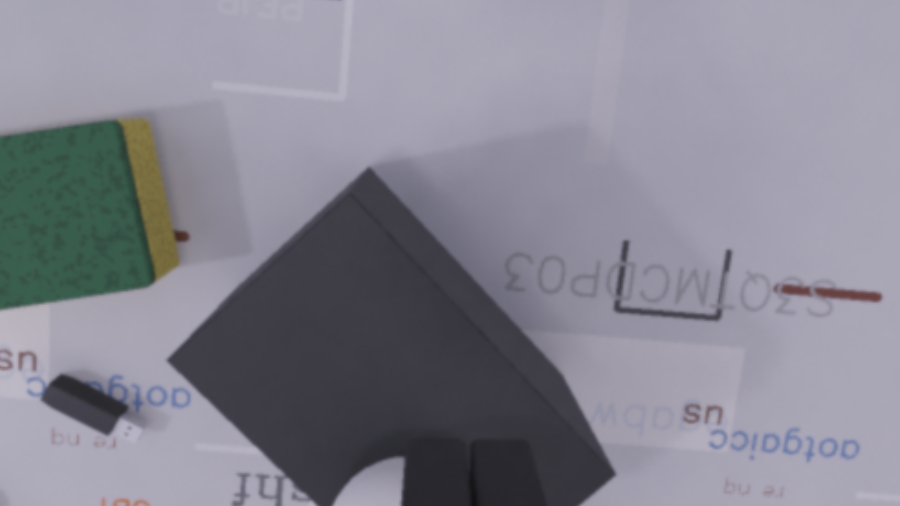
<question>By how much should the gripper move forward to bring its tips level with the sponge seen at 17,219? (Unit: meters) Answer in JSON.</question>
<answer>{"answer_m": 0.151}</answer>
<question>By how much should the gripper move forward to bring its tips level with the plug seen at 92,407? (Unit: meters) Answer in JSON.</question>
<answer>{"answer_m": 0.173}</answer>
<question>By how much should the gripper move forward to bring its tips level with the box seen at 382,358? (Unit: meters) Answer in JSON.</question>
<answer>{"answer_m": 0.103}</answer>
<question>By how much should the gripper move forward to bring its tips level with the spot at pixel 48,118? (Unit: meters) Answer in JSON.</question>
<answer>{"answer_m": 0.185}</answer>
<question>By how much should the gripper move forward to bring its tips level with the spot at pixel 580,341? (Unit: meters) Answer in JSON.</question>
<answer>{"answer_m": 0.192}</answer>
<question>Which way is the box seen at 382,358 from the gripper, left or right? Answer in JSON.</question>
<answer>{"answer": "left"}</answer>
